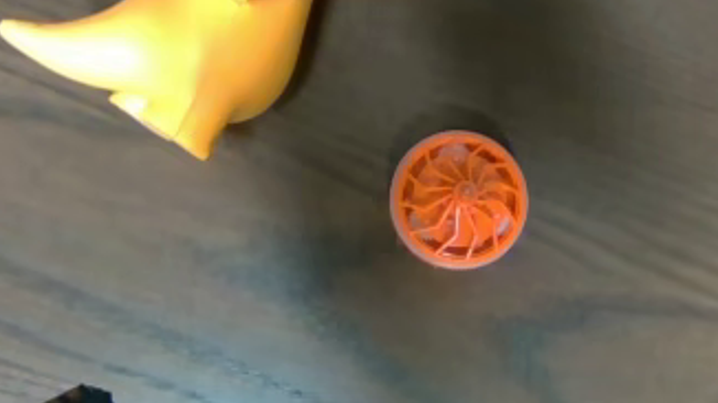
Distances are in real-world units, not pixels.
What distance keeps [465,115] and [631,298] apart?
10.1cm

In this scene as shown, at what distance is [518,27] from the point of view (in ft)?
0.976

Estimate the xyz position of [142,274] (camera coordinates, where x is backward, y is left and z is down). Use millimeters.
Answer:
(-282, 80, 27)

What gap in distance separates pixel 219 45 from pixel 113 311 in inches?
4.38

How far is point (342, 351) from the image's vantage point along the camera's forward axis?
0.278 meters

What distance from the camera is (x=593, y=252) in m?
0.284

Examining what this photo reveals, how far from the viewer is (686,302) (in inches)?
11.09

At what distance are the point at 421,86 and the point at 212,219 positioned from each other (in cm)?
9.8

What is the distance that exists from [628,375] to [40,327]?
0.224m

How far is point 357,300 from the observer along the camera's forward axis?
281 mm

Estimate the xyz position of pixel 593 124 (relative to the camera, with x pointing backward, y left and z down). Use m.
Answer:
(-0.292, -0.099, -0.033)

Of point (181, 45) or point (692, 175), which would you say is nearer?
point (181, 45)

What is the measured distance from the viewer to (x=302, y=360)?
27.8 centimetres

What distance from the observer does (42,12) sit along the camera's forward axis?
0.296 m

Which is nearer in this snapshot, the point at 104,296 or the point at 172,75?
the point at 172,75

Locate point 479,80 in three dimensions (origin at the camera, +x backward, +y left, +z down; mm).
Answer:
(-294, -51, -51)

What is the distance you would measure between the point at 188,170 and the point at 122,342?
0.068 metres

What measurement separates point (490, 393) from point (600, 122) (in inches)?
4.74

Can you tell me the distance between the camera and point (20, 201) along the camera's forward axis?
0.285 m

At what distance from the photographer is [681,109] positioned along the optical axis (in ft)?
0.962
